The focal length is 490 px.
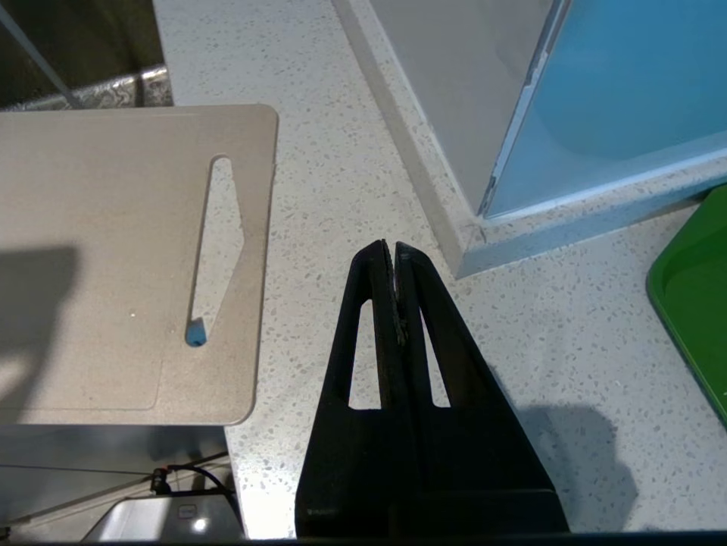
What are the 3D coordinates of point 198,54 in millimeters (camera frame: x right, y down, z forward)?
(-150, -199, 439)

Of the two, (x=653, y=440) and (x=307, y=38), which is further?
(x=307, y=38)

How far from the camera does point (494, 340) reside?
0.32 meters

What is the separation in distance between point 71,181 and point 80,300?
0.329 feet

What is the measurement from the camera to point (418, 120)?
1.100ft

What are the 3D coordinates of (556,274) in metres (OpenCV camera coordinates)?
(0.133, 0.001, 0.341)

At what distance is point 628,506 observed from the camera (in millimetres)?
269

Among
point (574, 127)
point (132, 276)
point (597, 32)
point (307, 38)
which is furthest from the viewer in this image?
point (307, 38)

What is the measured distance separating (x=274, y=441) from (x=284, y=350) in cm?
5.3

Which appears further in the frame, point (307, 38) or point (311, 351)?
point (307, 38)

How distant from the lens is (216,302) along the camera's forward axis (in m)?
0.30

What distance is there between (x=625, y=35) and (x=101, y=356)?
1.022 ft

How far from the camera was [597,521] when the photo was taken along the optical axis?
0.27 m

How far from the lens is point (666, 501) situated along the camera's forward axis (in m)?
0.27

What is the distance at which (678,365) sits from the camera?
310 millimetres

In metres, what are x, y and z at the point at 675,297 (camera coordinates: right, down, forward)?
(0.209, 0.016, 0.332)

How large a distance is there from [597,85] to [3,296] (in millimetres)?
364

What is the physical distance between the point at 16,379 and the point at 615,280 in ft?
1.28

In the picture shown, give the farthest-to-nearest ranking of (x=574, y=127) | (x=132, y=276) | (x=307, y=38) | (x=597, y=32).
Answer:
(x=307, y=38) → (x=132, y=276) → (x=574, y=127) → (x=597, y=32)

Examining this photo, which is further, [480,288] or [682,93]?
[480,288]

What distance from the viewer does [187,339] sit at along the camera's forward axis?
0.30 meters

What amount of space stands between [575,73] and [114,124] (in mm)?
329

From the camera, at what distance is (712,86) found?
246mm
